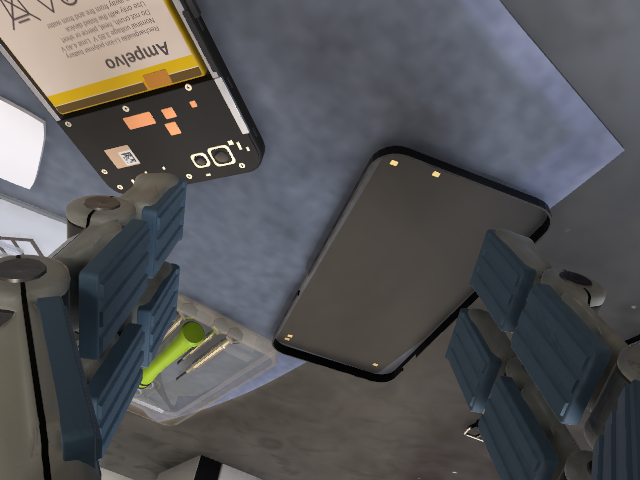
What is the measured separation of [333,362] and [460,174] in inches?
6.00

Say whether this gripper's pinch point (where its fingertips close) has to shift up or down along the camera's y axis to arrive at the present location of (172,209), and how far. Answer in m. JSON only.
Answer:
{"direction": "up", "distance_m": 0.024}

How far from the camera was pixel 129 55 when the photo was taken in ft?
0.534

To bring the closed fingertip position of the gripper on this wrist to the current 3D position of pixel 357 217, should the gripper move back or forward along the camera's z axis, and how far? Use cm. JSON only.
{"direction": "forward", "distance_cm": 6.1}

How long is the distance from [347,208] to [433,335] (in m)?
0.096

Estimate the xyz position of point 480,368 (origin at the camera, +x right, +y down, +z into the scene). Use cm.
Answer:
(4.5, 3.6, 14.4)

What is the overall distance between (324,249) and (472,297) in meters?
0.072

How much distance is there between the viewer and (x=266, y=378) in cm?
32.4

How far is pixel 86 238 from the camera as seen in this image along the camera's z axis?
10.4cm

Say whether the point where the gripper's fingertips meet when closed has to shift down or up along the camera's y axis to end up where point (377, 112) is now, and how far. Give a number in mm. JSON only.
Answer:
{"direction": "up", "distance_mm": 59}

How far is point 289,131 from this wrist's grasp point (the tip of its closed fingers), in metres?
0.067

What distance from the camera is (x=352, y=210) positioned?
20.7 cm

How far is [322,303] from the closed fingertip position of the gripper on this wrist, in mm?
109

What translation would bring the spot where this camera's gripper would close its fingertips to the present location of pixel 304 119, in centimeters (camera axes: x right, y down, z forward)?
(-0.8, -5.8, 3.2)

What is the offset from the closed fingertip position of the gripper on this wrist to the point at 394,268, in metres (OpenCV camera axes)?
(0.031, -0.003, 0.080)

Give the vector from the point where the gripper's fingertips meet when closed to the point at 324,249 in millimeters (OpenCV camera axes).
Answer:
(0, -12, 70)

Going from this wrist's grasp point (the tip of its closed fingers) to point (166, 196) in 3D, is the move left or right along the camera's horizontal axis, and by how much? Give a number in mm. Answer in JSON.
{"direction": "left", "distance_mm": 41}

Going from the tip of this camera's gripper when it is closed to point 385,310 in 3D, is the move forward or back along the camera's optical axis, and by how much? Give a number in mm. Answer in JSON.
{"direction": "forward", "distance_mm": 104}

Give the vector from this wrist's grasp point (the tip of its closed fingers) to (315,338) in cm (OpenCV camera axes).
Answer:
(-0.5, 3.8, 13.2)

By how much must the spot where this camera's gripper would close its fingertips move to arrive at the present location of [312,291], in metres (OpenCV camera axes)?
(-0.006, 0.009, 0.101)
